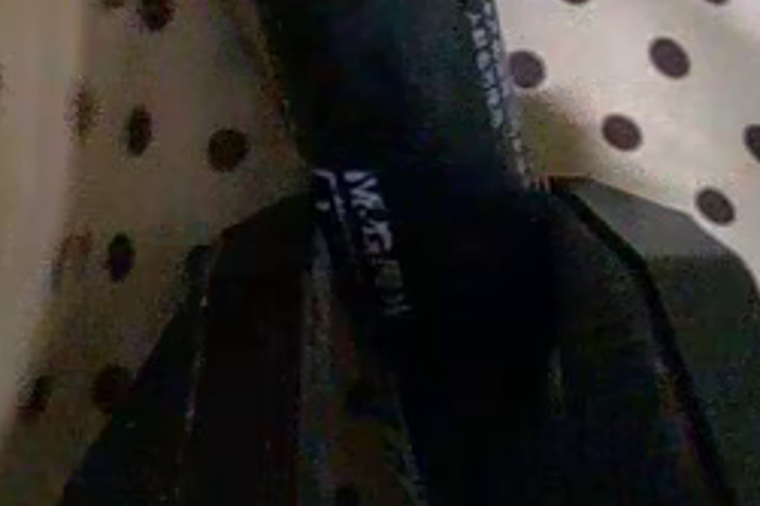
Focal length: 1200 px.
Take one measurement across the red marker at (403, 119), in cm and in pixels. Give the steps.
Actual size: about 1.6 cm
Edges: (302, 146), (507, 92)
Size in the image = sqrt((507 - 302)^2 + (146 - 92)^2) = 212 px
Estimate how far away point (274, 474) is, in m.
0.067
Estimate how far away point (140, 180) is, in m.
0.104
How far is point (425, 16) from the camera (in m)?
0.087
